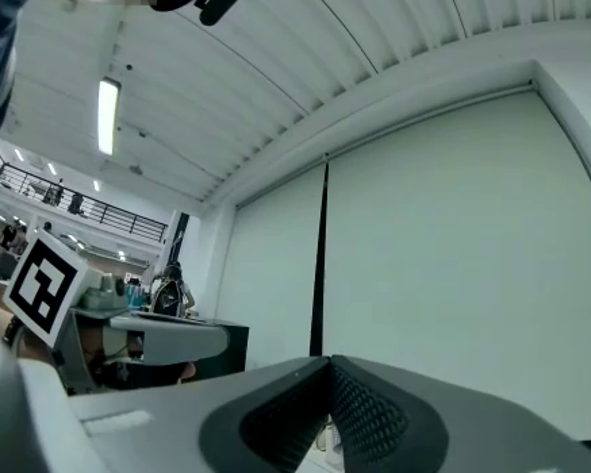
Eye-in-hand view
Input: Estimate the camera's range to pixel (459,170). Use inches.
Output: Close to 36 in.
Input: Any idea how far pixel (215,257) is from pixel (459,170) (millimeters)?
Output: approx 2935 mm
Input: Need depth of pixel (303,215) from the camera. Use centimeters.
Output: About 187 cm.
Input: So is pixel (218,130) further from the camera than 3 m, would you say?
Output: no
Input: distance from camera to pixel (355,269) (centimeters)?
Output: Roughly 128 cm from the viewpoint.
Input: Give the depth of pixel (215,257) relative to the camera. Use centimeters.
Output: The camera is 290 cm from pixel (215,257).
